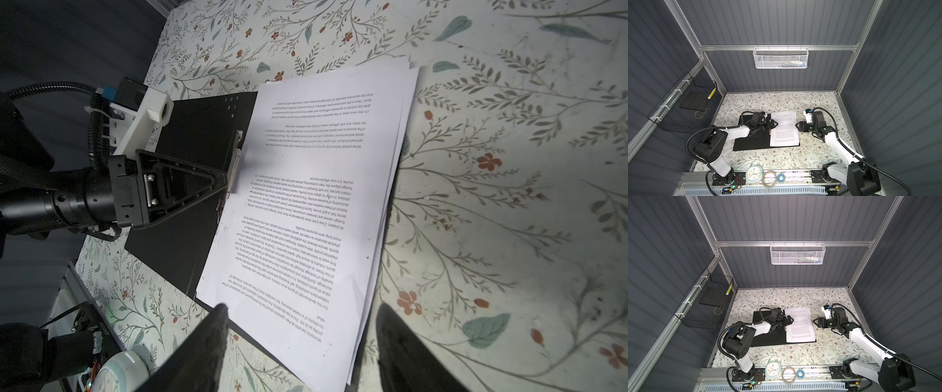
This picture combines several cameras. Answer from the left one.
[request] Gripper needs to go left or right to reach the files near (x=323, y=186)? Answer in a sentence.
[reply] Relative to the gripper, the files near (x=323, y=186) is on the right.
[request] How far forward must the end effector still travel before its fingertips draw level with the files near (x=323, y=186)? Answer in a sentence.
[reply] Ignoring sideways offset, the files near (x=323, y=186) is ahead of the fingertips along the gripper's axis by 16.1 centimeters.
